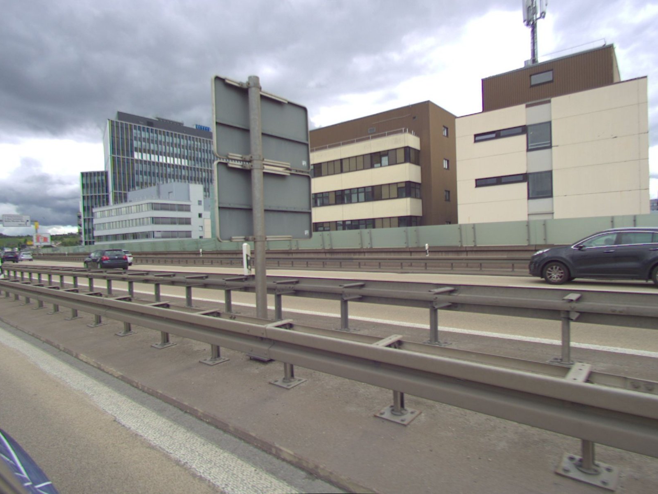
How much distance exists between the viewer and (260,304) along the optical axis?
370 inches

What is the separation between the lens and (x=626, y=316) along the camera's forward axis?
12.1ft

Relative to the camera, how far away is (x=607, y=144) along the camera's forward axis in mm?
31633

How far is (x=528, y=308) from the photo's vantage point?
13.5ft

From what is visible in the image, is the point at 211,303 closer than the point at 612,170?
Yes

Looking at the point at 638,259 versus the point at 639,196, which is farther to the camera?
the point at 639,196

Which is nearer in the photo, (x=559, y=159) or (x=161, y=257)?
(x=559, y=159)

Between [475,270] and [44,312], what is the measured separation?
15941 millimetres

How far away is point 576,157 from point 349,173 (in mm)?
29148

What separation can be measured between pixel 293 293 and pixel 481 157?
35488 mm

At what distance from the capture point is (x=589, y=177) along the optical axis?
32.4 meters

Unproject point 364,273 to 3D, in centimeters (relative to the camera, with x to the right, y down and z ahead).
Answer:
(176, 132, 2054)

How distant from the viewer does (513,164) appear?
35870mm

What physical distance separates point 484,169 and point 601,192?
943 cm

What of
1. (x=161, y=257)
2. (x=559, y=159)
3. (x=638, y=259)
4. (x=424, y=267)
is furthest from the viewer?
(x=161, y=257)

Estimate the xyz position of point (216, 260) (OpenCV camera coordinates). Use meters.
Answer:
(-8.52, 1.01, 31.03)

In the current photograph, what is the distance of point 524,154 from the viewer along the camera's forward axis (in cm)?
3527

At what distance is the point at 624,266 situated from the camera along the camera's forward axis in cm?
1135

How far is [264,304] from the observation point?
933 cm

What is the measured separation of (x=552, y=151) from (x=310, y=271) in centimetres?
2407

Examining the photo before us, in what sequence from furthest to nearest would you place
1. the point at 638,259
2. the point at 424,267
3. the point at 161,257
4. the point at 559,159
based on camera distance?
the point at 161,257, the point at 559,159, the point at 424,267, the point at 638,259

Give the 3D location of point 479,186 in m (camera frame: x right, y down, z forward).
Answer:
(13.94, -5.45, 37.89)

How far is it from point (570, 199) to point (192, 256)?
105ft
